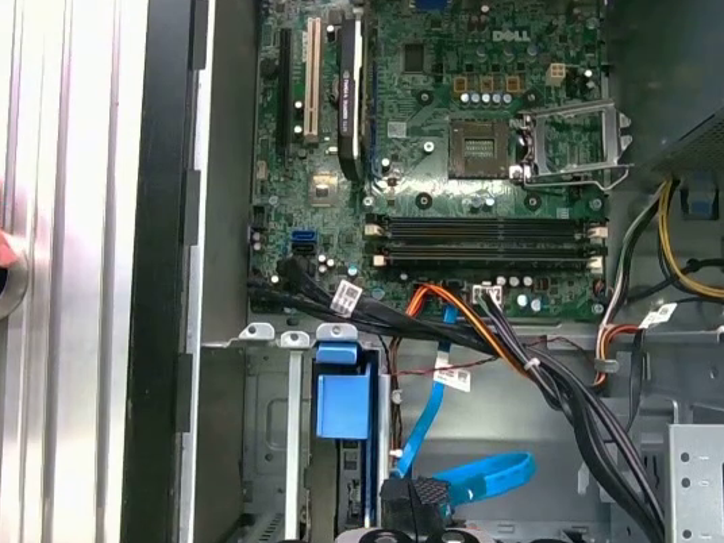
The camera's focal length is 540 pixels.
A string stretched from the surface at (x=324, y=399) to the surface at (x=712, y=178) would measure 30.0 cm.
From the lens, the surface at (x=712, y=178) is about 34.8 cm away.
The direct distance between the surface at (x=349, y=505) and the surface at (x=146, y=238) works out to 13.9 cm.
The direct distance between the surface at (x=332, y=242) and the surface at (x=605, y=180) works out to 18.6 cm.
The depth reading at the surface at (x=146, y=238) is 21.8 cm.
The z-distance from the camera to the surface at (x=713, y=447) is 20.6 cm.
